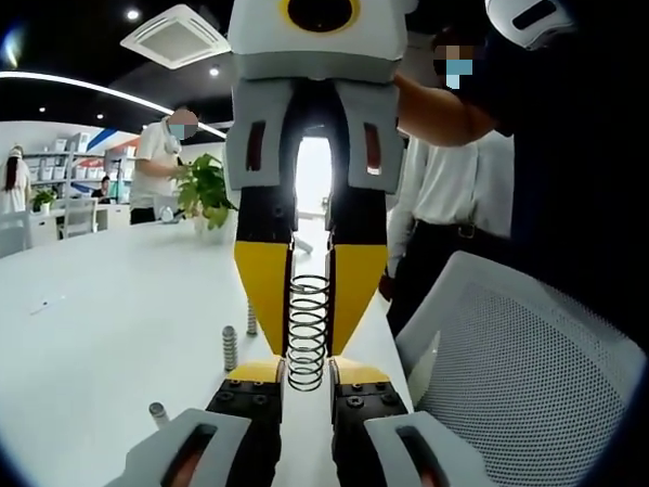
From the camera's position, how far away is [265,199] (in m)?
0.087

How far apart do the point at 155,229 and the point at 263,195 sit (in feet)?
3.710

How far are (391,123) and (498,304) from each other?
0.789 feet

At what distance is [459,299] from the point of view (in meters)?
0.256

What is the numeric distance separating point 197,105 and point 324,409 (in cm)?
534.9

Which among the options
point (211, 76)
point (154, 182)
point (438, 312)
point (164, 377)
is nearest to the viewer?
point (164, 377)

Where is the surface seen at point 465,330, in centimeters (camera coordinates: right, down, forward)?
(17.3, 10.3, 22.4)

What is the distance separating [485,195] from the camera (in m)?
0.404

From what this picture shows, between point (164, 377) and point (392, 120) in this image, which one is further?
point (164, 377)

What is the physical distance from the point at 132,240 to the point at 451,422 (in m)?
1.024

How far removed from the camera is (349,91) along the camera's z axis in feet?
0.303

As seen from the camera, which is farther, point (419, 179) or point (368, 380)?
point (419, 179)

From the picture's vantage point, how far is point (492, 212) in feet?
1.307

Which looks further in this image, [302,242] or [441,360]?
[302,242]

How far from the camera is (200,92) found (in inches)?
124.78

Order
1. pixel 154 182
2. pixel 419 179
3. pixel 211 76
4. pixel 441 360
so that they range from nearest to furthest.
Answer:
pixel 441 360 → pixel 419 179 → pixel 154 182 → pixel 211 76

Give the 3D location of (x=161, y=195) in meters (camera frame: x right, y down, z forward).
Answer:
(-0.982, -0.302, 1.111)

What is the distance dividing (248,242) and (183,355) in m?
0.225

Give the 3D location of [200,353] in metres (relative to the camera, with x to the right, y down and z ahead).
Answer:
(-0.146, 0.131, 0.221)

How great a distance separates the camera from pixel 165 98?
2.969 metres

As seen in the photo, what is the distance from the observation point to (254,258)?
84 mm

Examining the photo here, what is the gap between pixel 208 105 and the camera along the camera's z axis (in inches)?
147.80

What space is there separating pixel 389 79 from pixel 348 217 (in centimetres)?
7.6
